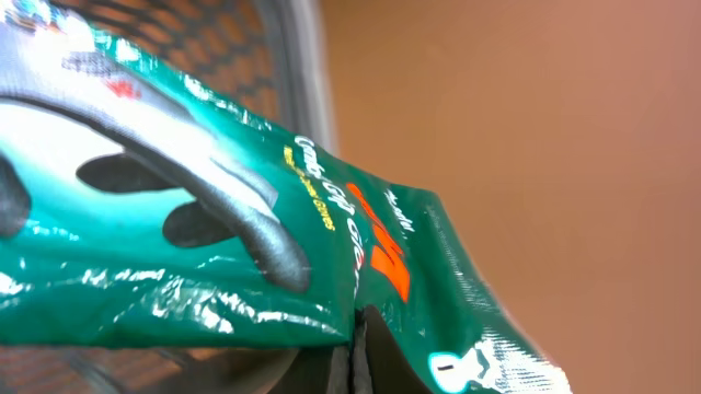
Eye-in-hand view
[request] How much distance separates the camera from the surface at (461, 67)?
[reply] 53.2 cm, roughly.
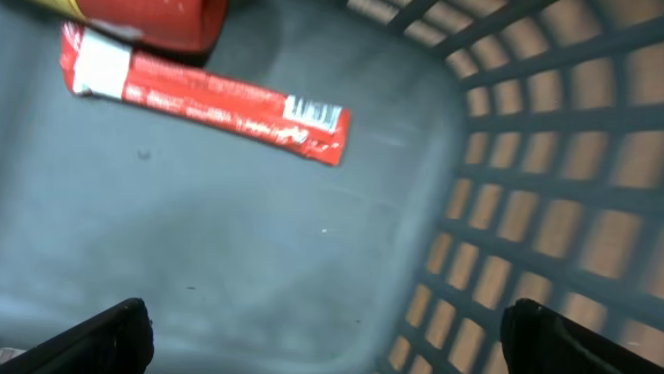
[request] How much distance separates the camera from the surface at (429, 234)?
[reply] 24.0 cm, roughly.
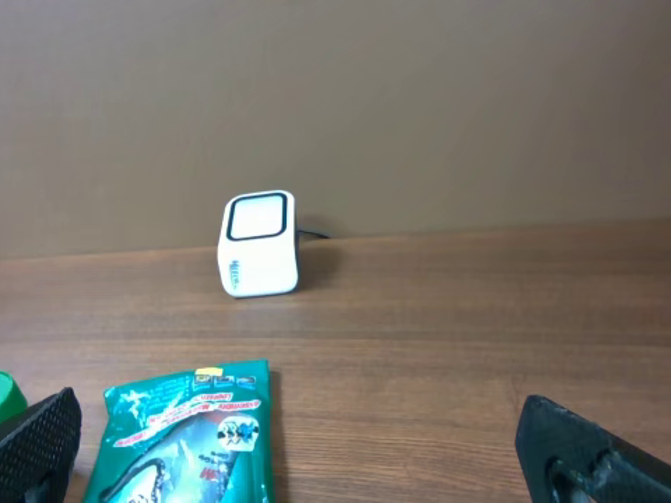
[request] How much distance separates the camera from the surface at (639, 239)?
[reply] 53.7 cm, roughly.
